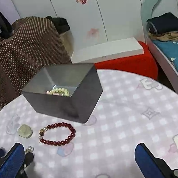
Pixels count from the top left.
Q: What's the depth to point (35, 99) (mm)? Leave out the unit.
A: 258
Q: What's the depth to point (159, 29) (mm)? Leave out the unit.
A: 915
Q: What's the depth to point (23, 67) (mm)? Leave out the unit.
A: 632
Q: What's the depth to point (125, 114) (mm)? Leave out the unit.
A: 231
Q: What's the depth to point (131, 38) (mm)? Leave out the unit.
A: 1229
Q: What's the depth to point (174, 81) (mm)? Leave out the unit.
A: 758
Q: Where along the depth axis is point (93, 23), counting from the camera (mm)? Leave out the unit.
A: 1202
